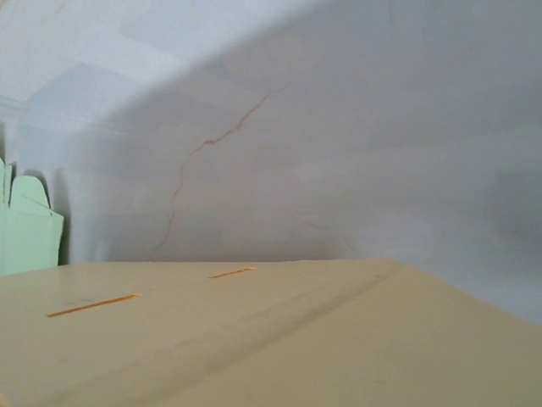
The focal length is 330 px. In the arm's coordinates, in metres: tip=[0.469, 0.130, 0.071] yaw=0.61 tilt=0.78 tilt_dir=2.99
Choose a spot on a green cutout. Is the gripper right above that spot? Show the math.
Green cutout: pixel (30, 228)
Going straight down, the gripper lands at: (349, 289)
Error right in the image ≈ -0.351 m
Error up in the image ≈ 0.017 m
Image right, in the arm's axes = (cos(yaw), sin(yaw)) = (cos(0.61), sin(0.61)) = (0.820, 0.573)
Image up, in the arm's axes = (-sin(yaw), cos(yaw)) = (-0.573, 0.820)
Move = error right × image right + error up × image up = -0.351 × (0.820, 0.573) + 0.017 × (-0.573, 0.820) = (-0.298, -0.187) m
New position = tip + move = (0.469, 0.130) + (-0.298, -0.187) = (0.171, -0.057) m
Length of the move = √((-0.298)² + (-0.187)²) = 0.352 m
Lined up (within 0.02 m)? 0.352 ≥ 0.02, so no
